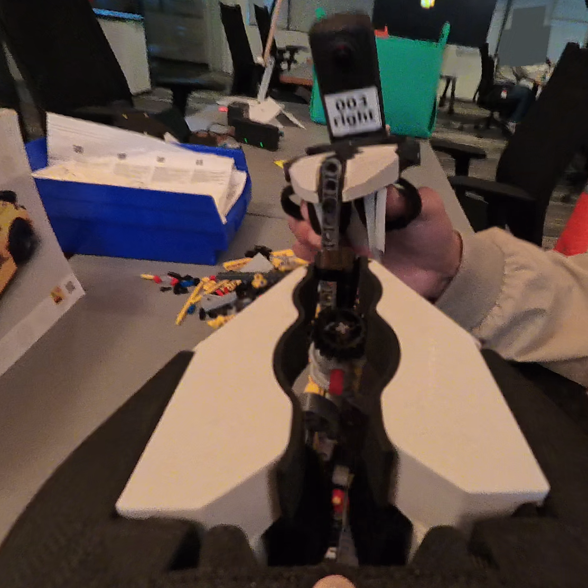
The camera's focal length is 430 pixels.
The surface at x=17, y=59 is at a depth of 118.7 centimeters.
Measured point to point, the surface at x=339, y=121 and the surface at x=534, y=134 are 122.5 centimeters apart.
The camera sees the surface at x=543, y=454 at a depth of 6.6 centimeters.
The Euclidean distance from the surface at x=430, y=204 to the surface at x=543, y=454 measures 26.0 centimeters.
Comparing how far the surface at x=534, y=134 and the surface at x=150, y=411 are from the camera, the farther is the surface at x=534, y=134.
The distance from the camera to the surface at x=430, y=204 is 30.2 centimeters.
